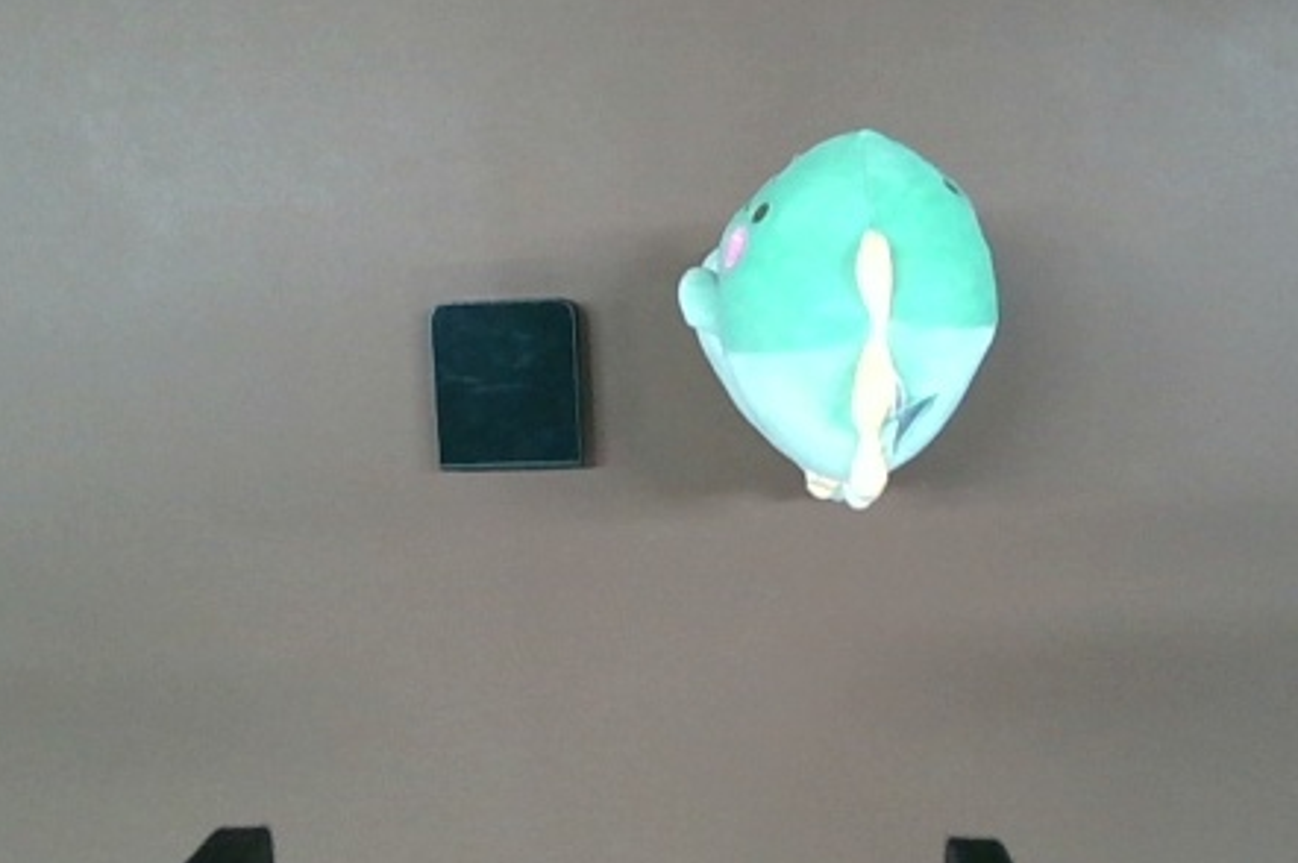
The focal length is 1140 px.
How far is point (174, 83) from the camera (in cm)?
55.8
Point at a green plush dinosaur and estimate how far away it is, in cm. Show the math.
Pixel: (841, 306)
Edges: (747, 414), (965, 197)
Apparent span = √((965 − 747)² + (414 − 197)²) = 308 px
Actual span ≈ 11.2 cm
Depth = focal length × actual span / apparent span = 1140 × 11.2 / 308 = 41.5 cm
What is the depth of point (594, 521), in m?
0.583
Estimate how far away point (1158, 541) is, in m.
0.574
